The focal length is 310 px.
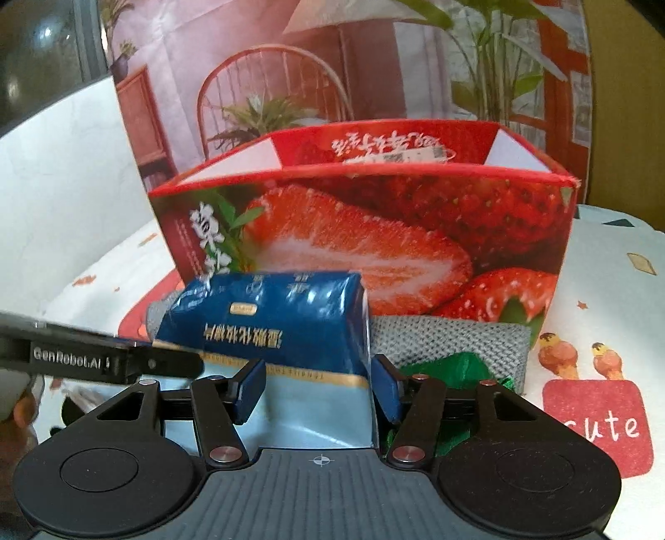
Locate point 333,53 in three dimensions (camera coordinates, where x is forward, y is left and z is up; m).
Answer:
(0.474, -0.031, 0.458)

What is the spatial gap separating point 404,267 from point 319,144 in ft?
0.84

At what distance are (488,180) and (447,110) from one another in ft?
1.55

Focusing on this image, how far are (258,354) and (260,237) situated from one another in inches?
3.40

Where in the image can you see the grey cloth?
[449, 337]

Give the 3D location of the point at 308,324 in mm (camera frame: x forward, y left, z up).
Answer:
(144, 4, -16)

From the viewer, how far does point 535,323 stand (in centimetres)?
16.6

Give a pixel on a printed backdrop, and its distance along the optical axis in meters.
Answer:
[333,62], 0.488 meters

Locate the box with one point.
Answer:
(374, 241)

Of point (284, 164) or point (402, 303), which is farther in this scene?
point (284, 164)

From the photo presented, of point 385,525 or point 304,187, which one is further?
point 304,187

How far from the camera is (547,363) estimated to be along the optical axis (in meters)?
0.17

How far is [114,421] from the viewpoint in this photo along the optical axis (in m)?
0.06

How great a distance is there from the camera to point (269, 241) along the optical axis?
0.20 meters

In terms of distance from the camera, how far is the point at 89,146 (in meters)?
0.83

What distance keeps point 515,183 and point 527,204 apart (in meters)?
0.01

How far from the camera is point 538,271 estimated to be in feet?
0.48

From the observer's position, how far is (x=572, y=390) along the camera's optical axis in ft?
0.48

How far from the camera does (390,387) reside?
97 mm

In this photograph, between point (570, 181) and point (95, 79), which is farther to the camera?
point (95, 79)
